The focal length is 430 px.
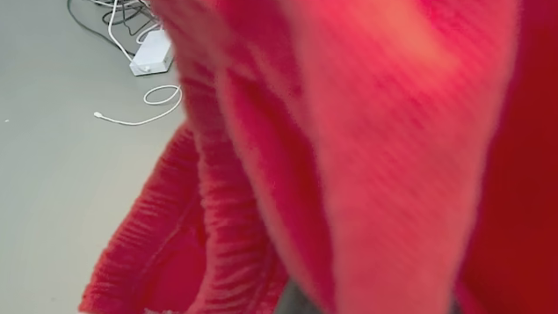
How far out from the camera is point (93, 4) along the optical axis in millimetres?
1609

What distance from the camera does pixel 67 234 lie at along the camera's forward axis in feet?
2.77

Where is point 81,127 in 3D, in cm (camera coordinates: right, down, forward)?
(-44.1, -6.7, 108.1)

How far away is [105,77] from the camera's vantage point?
1229mm

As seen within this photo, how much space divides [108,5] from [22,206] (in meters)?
0.90

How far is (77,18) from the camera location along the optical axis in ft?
5.10

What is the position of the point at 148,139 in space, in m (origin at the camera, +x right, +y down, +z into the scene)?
(-0.273, -0.039, 0.998)

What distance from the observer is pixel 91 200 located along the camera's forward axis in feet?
2.93

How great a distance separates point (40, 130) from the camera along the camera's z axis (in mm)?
1107

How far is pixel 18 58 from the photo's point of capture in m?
1.42

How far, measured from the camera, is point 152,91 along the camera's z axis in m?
1.13

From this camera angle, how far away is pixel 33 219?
894 millimetres

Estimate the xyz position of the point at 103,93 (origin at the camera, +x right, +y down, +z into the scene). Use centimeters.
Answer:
(-42.8, -15.9, 117.1)
